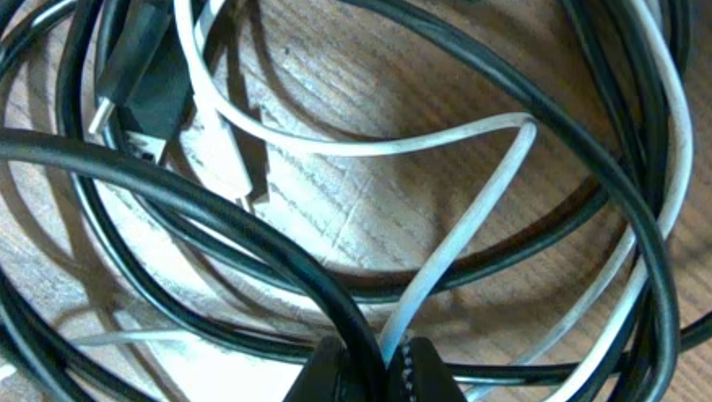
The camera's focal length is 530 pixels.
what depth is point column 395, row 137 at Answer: About 5.0 in.
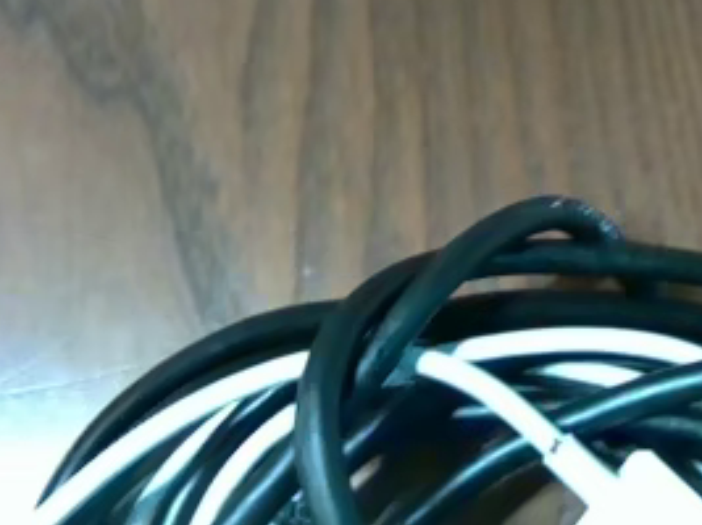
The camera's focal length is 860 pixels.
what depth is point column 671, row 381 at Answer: About 3.7 in.
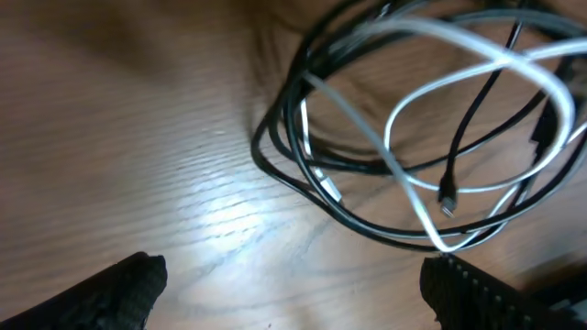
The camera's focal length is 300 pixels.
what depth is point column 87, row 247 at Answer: About 7.2 in.
